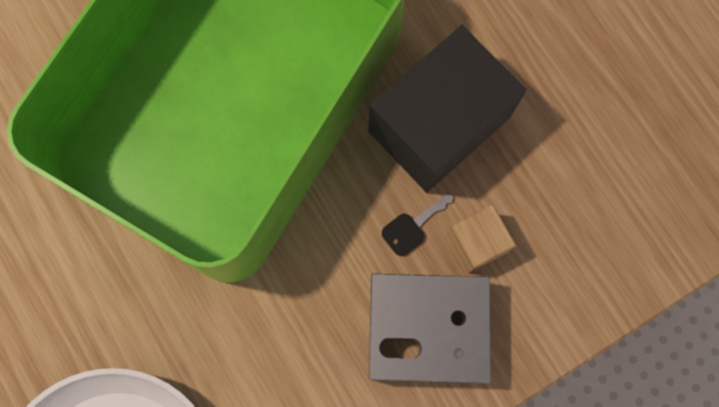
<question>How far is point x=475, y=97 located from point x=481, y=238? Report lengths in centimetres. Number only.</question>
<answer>8.2</answer>
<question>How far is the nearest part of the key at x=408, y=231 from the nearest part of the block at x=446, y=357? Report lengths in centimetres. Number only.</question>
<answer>1.4</answer>
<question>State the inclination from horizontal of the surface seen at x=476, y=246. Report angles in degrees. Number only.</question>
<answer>0</answer>
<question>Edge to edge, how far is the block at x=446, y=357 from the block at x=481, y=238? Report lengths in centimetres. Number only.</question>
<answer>0.5</answer>
